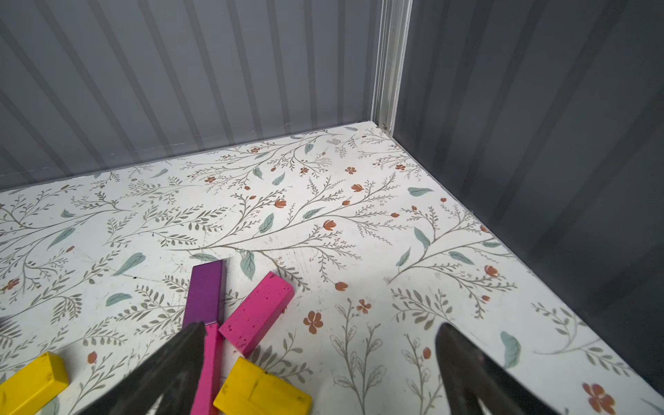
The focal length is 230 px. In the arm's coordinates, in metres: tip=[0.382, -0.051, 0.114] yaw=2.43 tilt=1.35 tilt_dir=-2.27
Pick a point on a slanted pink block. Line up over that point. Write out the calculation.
Slanted pink block: pixel (247, 324)
Where the gripper would land: (328, 407)
Error right in the picture ~ -0.064 m
Error up in the picture ~ 0.045 m
Picture right, in the arm's axes = (cos(yaw), sin(yaw)) = (cos(2.43), sin(2.43)) = (-0.757, 0.653)
Picture up, in the arm's axes = (-sin(yaw), cos(yaw)) = (-0.653, -0.757)
Move = error right * picture right + error up * picture up = -0.064 * (-0.757, 0.653) + 0.045 * (-0.653, -0.757) = (0.019, -0.076) m
Target = tip + move = (0.382, -0.051) + (0.019, -0.076) = (0.401, -0.127) m
Distance to move = sqrt(0.019**2 + (-0.076)**2) = 0.078 m
Lined up before moving (within 0.02 m)? 0.078 >= 0.02, so no
